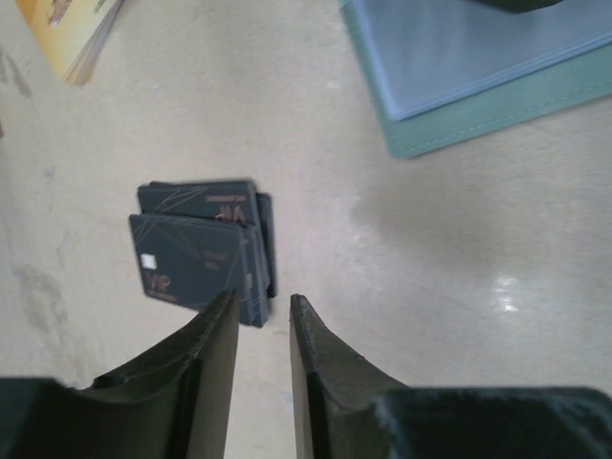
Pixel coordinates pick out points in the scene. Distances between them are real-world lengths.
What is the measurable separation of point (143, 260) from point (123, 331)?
0.298ft

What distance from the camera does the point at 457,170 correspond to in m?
0.152

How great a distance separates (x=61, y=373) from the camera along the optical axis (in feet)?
1.270

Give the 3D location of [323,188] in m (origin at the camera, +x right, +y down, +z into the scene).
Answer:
(0.007, -0.018, 0.181)

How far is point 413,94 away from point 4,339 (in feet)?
1.658

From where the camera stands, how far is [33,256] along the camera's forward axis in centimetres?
34.0

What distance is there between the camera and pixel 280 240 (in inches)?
7.94

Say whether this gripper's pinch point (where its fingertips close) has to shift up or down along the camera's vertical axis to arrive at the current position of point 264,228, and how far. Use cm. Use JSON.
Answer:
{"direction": "up", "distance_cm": 2.6}

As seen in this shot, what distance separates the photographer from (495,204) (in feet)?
0.490

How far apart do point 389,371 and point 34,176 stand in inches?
11.22

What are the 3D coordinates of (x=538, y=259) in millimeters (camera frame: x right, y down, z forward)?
(82, 11, 148)

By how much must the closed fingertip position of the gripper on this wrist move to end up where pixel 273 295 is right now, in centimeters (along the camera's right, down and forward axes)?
(-0.2, 0.9, 6.6)

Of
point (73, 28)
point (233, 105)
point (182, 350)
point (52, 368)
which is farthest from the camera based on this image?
point (52, 368)

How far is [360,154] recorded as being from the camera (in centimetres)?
16.8

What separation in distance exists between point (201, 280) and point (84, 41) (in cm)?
14.2

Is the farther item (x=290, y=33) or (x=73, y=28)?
(x=73, y=28)

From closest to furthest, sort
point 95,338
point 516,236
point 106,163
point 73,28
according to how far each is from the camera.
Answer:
point 516,236 → point 73,28 → point 106,163 → point 95,338

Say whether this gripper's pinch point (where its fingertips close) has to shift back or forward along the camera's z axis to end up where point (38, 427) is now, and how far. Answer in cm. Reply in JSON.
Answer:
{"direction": "back", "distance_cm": 11.5}

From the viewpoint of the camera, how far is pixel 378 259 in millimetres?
179

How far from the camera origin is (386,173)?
165mm

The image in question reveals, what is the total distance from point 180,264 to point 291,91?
116 mm

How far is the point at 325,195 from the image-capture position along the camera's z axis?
182 mm

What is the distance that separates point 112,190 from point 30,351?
0.271 m

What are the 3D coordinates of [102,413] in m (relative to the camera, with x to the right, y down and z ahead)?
(-0.021, 0.019, 0.040)

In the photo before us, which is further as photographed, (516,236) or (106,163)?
(106,163)

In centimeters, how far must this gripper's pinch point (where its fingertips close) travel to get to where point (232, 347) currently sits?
2.1

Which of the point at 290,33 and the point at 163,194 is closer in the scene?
the point at 290,33
